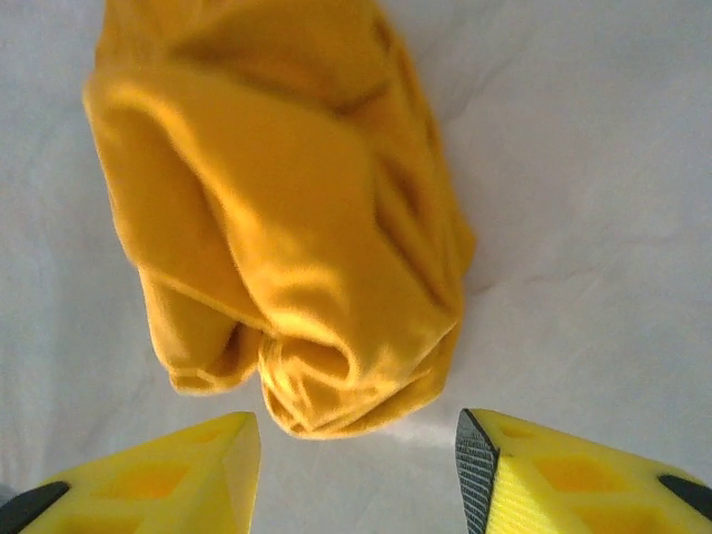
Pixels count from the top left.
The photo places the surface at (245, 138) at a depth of 139 millimetres.
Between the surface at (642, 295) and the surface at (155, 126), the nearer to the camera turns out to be the surface at (155, 126).
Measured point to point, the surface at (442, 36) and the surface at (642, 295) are 140 millimetres apart.
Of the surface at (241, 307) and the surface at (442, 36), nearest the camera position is the surface at (241, 307).
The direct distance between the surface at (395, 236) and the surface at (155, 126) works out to 90 millimetres.
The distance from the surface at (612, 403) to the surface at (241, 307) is 156 millimetres.
